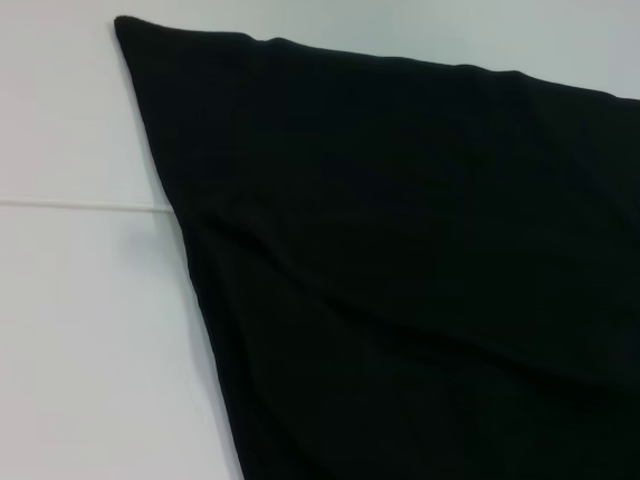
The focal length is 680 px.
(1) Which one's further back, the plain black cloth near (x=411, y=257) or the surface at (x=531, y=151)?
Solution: The surface at (x=531, y=151).
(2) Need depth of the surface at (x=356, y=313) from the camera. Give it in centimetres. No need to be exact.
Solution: 30 cm.
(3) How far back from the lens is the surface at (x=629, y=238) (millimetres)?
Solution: 437 mm.
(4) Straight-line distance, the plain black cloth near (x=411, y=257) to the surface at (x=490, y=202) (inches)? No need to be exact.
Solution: 4 in.
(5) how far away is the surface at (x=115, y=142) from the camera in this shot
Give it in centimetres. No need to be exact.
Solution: 34 cm.
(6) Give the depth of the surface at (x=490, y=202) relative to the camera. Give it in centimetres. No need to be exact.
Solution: 41 cm.
